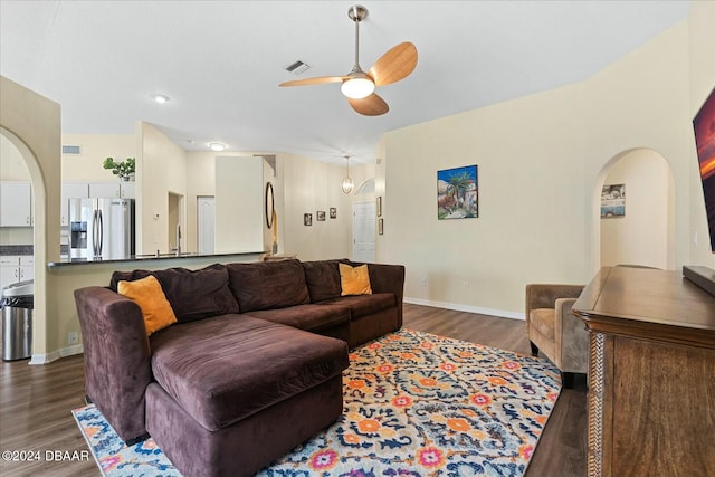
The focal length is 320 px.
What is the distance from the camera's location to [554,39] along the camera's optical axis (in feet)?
9.42

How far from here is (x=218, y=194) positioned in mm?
5035

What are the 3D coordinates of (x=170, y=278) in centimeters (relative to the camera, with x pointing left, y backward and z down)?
(147, -250, 32)

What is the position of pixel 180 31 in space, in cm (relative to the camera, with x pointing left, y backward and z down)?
(151, -271, -176)

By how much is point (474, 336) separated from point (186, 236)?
227 inches

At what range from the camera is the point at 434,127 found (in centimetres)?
496

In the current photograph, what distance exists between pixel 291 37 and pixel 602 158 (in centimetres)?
345

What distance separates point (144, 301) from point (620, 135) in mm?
4536

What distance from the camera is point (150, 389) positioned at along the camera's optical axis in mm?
1724

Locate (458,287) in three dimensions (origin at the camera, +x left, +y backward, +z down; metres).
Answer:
(-1.51, -4.74, 0.73)

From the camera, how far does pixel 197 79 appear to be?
3.56 m

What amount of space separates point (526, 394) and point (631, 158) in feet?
14.4

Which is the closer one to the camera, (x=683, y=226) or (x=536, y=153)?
(x=683, y=226)

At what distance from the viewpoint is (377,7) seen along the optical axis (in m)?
2.41

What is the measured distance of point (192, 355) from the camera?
168 centimetres

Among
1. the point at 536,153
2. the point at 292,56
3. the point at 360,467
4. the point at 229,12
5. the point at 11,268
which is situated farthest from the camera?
the point at 11,268

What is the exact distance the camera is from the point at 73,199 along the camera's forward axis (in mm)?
4820

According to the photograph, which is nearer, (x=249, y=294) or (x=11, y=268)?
(x=249, y=294)

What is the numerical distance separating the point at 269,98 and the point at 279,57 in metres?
1.04

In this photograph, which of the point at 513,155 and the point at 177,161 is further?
the point at 177,161

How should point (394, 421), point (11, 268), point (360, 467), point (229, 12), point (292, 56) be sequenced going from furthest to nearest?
1. point (11, 268)
2. point (292, 56)
3. point (229, 12)
4. point (394, 421)
5. point (360, 467)

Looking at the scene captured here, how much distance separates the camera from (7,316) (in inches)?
112

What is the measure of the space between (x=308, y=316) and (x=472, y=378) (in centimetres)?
140
